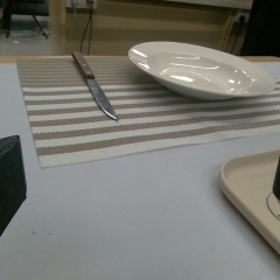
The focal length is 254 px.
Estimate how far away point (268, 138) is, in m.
0.29
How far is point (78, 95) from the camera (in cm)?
31.3
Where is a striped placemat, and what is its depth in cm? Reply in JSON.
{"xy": [155, 124], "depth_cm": 27.9}
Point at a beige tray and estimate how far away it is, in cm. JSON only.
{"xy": [253, 188], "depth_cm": 21.0}
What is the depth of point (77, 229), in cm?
16.2
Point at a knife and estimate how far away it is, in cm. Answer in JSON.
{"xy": [95, 92], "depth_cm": 31.8}
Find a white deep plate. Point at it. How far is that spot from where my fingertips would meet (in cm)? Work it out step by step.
Where the fingertips would meet: pixel (145, 144), depth ≈ 11.2 cm
White deep plate: pixel (202, 69), depth ≈ 42.6 cm
Ahead = object depth - fingertip depth = 42.6 - 11.2 = 31.4 cm
Right of the fingertips ≈ 12.5 cm
Down from the fingertips ≈ -12.1 cm
Total distance = √(ahead² + right² + down²) = √(31.4² + 12.5² + (-12.1)²) = 35.9 cm
